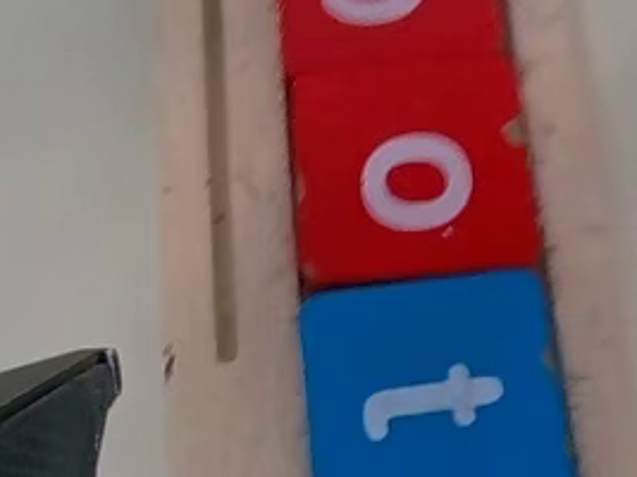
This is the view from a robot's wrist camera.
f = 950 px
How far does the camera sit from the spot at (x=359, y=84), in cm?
13.6

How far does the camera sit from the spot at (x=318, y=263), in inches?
5.0

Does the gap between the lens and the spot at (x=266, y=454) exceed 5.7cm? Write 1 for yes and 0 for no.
1

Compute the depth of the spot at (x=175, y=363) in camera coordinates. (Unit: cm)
13.5

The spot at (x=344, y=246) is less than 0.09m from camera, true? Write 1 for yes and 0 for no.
0

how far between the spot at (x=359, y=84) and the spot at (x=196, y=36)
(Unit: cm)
3.3

